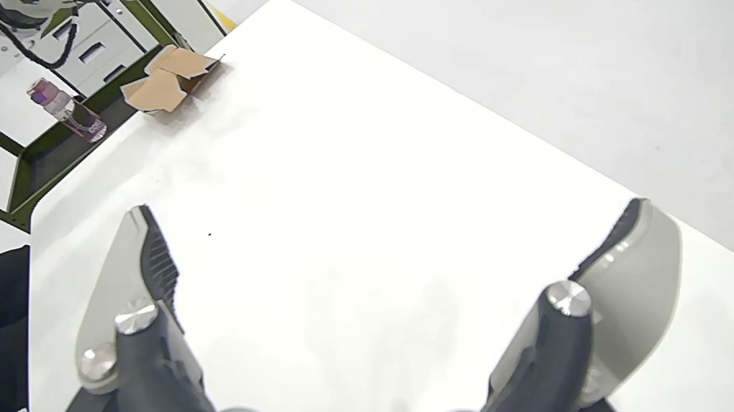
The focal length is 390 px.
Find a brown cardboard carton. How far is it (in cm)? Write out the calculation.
Pixel: (175, 70)
Edges: (137, 108), (194, 52)
Size in the image = √((194 - 137)² + (108 - 52)²) = 80 px
Real size ≈ 13.1 cm
Depth = focal length · real size / size in the image = 390 · 13.1 / 80 = 63.9 cm
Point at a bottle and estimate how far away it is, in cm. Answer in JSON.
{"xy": [44, 94], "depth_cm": 91.6}
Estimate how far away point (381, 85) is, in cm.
46.7
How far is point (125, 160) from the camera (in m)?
0.604
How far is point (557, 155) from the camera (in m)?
0.326
